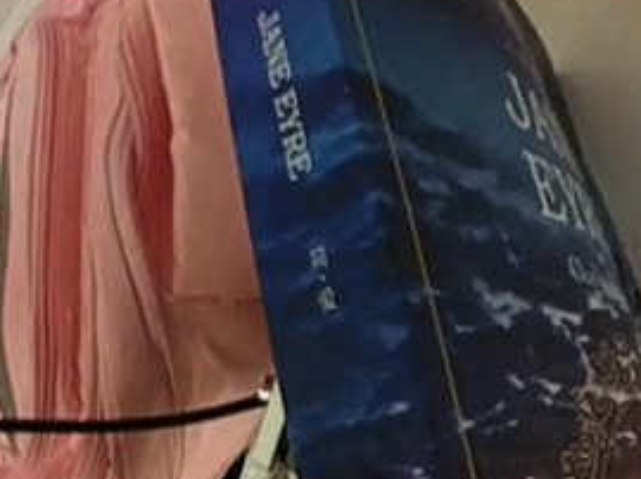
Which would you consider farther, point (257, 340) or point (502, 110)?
point (257, 340)

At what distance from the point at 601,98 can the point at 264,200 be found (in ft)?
0.508

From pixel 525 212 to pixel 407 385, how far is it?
2.15 inches

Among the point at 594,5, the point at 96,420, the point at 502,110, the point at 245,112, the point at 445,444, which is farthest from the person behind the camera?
the point at 96,420

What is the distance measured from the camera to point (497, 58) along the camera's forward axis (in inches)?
6.50

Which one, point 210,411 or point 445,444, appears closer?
point 445,444

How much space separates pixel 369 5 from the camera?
0.129m

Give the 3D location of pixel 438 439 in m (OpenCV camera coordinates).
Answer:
(0.015, 0.025, 0.101)

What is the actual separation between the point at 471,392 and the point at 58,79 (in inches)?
11.71

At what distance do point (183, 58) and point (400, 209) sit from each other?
0.668 ft

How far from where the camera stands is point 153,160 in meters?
0.300

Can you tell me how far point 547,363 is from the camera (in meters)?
0.129

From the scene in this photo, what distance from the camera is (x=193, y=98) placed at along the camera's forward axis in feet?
0.947

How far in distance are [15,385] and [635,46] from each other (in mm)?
292

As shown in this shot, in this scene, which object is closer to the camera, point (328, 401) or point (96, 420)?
point (328, 401)

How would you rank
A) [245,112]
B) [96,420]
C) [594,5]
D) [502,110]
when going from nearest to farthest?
1. [245,112]
2. [502,110]
3. [594,5]
4. [96,420]

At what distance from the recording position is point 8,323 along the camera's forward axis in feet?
1.186

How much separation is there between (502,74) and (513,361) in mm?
69

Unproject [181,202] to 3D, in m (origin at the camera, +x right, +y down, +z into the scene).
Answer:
(-0.050, -0.013, 0.290)

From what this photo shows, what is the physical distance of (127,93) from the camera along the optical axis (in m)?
0.308

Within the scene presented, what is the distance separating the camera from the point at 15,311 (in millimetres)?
355

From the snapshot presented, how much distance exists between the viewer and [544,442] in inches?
4.73

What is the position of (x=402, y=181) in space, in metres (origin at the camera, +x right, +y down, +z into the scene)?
(0.012, -0.008, 0.115)
